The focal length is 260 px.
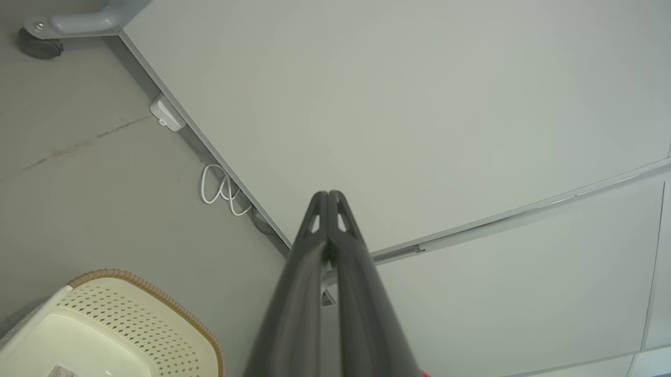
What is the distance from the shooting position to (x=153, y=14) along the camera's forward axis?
57.5cm

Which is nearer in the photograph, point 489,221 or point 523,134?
point 523,134

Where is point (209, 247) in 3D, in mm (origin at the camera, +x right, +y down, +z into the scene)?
(-344, 184, 697)

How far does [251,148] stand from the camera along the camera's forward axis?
29.19 inches

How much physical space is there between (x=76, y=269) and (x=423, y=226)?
0.862 meters

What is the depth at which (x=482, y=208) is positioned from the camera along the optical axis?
0.806 metres

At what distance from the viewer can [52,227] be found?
409 millimetres

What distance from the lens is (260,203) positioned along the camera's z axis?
84.5 cm

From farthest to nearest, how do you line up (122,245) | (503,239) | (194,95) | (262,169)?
1. (503,239)
2. (262,169)
3. (194,95)
4. (122,245)

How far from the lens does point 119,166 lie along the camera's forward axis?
0.552m

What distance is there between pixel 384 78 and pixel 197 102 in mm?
493

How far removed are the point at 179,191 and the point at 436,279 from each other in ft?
3.066

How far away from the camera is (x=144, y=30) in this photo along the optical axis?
0.593 meters

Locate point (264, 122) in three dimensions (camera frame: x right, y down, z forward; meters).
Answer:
(-0.194, -0.160, 0.698)

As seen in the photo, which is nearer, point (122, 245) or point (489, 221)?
point (122, 245)

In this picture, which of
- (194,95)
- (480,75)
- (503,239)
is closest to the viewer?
(480,75)

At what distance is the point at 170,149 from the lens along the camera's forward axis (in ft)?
2.289

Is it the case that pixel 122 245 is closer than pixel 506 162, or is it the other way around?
pixel 122 245

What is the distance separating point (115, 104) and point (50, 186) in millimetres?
258

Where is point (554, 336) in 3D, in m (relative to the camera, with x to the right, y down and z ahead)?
(1.022, 0.731, 1.141)

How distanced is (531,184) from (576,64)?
334mm

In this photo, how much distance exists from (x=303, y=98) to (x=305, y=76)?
0.174 ft

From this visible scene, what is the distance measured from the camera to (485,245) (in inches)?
34.63
